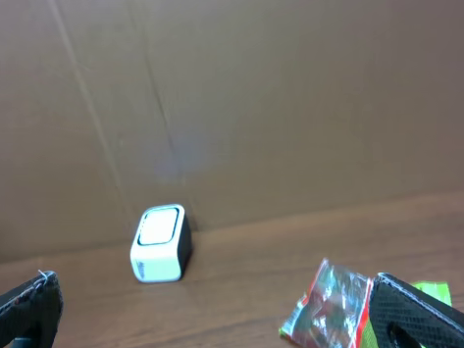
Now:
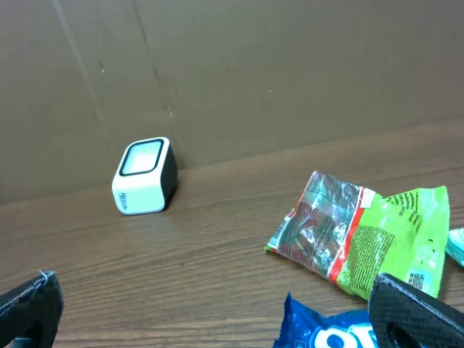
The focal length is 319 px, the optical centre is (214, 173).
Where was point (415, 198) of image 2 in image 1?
hidden
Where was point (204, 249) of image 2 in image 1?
[221, 328]
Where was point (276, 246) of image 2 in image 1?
[290, 333]
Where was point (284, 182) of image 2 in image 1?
[294, 254]
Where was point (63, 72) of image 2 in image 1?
[84, 141]
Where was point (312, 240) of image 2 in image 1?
[325, 332]
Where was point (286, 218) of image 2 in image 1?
[299, 304]
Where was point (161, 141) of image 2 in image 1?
[176, 210]
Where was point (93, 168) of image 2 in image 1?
[109, 228]
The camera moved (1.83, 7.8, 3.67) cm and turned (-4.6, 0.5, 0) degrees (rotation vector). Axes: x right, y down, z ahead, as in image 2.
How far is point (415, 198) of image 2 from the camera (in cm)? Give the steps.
Match in image 1: hidden, so can't triangulate
Depth ≈ 31.4 cm
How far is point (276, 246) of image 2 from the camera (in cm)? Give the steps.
Match in image 1: (290, 333)
Lens distortion: small
With the camera's turn undone = (290, 333) rotated by (4.6, -0.5, 0) degrees = (284, 302)
Disparity in y = 302 - 246 = 56 px
Pixels from centre = 302 - 173 = 129 px
Depth = (focal length × move down - pixels from centre × move ahead) / disparity = (319 × 7.8 - 129 × 3.67) / 56 = (2488.2 - 473.43) / 56 = 2014.77 / 56 = 36.0 cm
